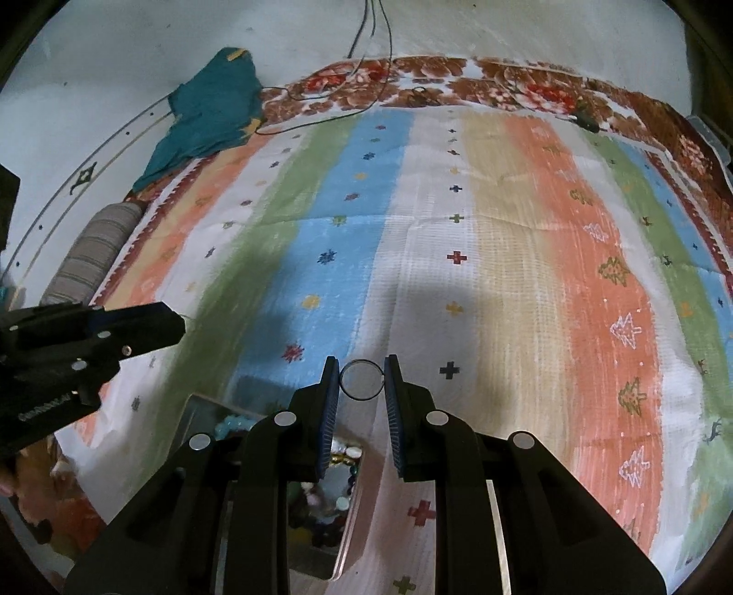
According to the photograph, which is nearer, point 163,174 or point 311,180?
point 311,180

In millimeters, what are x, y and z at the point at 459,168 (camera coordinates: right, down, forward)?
(136, -191, 364)

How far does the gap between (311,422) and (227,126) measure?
0.883m

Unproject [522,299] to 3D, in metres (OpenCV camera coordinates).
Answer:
(0.145, 0.000, 0.234)

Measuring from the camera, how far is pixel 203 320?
292mm

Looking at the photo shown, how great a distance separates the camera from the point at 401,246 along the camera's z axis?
29.5 cm

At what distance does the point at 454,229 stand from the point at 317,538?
32.0cm

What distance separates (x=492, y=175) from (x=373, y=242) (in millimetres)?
208

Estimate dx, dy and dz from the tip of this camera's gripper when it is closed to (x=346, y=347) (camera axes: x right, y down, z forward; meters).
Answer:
(-0.018, 0.006, 0.118)

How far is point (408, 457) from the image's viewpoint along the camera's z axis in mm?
69

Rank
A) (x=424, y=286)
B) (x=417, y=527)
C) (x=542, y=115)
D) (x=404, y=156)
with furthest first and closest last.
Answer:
(x=542, y=115), (x=404, y=156), (x=424, y=286), (x=417, y=527)

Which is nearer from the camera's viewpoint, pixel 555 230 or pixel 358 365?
pixel 358 365

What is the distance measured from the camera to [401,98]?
0.580m

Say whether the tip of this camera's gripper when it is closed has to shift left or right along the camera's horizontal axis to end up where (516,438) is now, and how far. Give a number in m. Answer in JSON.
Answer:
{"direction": "right", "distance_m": 0.042}

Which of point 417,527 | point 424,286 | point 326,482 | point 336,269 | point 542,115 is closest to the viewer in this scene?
point 417,527

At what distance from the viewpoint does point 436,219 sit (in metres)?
0.309

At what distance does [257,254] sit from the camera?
0.342 metres

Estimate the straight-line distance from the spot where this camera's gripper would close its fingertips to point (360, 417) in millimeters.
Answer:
99

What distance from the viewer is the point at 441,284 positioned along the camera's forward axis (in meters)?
0.259

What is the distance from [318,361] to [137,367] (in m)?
0.256

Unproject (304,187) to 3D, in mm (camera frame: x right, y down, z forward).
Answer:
(-96, -176, 411)

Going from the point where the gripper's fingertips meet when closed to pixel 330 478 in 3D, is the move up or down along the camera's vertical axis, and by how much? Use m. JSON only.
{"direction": "down", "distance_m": 0.098}

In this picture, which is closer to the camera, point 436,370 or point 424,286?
point 436,370

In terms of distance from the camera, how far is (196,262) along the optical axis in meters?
0.359

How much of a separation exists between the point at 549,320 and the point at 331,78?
93.5 cm

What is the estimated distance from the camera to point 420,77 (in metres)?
0.616

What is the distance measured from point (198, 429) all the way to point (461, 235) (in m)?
0.311
